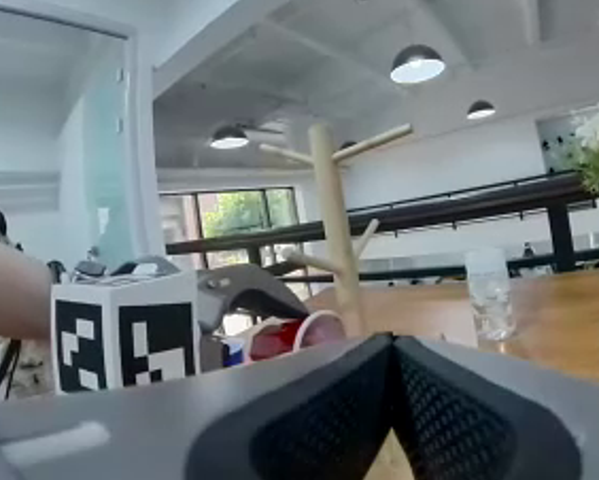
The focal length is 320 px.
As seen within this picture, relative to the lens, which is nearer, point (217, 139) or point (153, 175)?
point (153, 175)

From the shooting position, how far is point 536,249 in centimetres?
506.7

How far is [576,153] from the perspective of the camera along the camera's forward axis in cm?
36.2

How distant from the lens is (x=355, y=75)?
5.106 meters

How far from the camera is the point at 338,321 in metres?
0.285

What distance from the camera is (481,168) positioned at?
5662 millimetres

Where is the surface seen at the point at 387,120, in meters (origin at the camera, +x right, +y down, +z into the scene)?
(1.864, -2.635, 6.470)

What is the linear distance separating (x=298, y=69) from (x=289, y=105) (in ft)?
3.448

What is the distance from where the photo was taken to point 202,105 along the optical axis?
4.782 m

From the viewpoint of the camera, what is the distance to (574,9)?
9.626ft

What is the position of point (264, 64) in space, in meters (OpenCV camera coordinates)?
(-0.638, -2.571, 4.430)

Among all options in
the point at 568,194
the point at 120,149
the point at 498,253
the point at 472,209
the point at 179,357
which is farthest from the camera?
the point at 120,149

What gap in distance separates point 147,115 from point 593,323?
89.96 inches

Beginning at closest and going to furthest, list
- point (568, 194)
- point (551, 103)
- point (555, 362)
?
point (555, 362), point (568, 194), point (551, 103)

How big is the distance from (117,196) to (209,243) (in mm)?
683

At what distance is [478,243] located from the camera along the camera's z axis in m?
5.802

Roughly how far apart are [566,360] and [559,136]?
713.6cm

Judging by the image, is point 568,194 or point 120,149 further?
point 120,149

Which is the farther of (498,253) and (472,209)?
(472,209)

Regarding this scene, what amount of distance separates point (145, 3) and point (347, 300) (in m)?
2.470

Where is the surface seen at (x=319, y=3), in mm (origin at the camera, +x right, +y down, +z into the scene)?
(85, -2662, 3049)

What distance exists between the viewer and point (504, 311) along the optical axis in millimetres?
426

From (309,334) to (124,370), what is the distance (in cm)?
15.9
